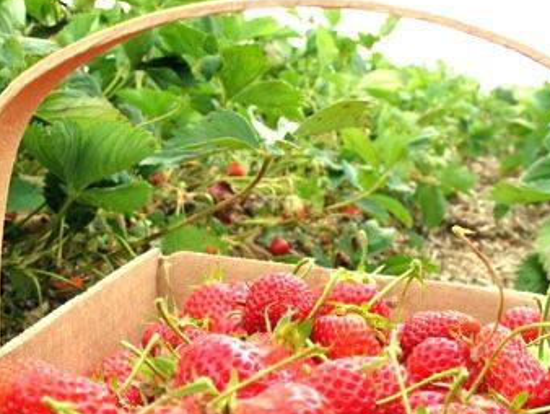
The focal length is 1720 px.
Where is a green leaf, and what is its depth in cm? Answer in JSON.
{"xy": [88, 149], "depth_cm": 74.2}
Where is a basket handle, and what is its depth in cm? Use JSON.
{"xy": [72, 56], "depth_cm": 57.9}
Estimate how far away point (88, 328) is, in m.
0.664
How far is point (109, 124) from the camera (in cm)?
73.4
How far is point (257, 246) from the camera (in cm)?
103.3
